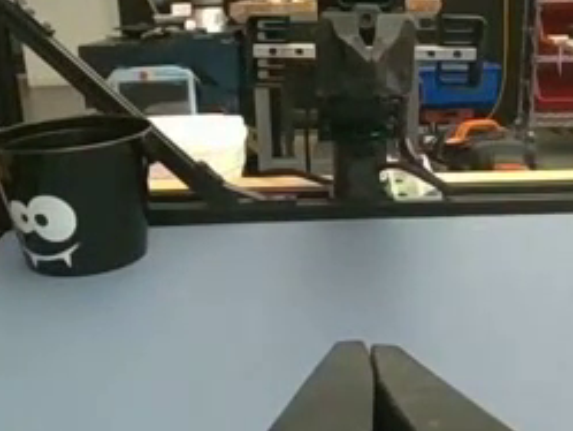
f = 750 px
(1) What distance separates the spot at (369,227) from the spot at (461,381), in inches?
Solution: ~11.3 inches
(2) Measure how far the spot at (238,84) and the spot at (535,277) are from each other. Measure in inches.
Solution: ~89.3 inches
(3) Which has the larger depth value, the spot at (238,84) or the spot at (203,252)?
Solution: the spot at (238,84)
(4) Q: distance between the spot at (203,252) and the spot at (104,3), in inches?
Solution: ~167.9 inches
(5) In this photo, does the spot at (535,277) lie less than 12 inches from the point the shot was taken from?
Solution: no
